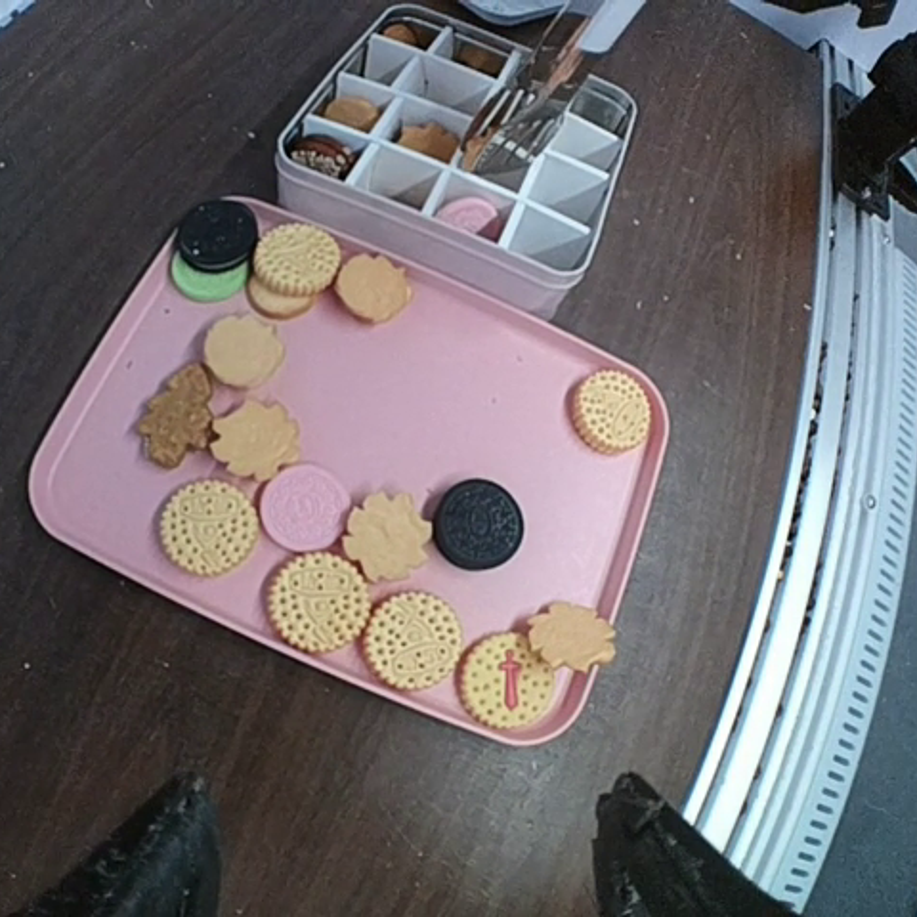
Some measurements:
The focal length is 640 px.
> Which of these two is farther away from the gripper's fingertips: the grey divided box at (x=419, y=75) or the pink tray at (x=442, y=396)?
The grey divided box
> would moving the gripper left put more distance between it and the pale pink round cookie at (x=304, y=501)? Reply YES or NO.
NO
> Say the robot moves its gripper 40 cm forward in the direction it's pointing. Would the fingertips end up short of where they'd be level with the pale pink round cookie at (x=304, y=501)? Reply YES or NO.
NO
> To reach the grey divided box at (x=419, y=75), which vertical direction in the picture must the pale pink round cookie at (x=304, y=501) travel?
Up
